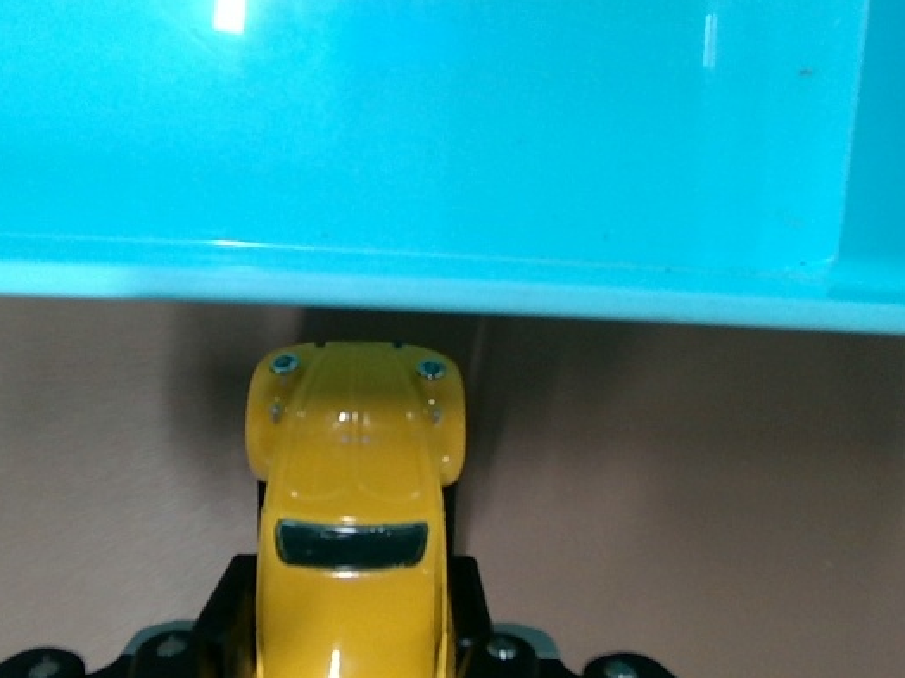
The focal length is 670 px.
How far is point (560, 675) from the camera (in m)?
0.12
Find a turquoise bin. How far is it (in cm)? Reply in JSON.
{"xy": [686, 128], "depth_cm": 19.4}
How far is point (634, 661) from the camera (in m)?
0.11
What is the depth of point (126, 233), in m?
0.18
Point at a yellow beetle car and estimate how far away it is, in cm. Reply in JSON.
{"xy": [356, 425], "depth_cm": 14.1}
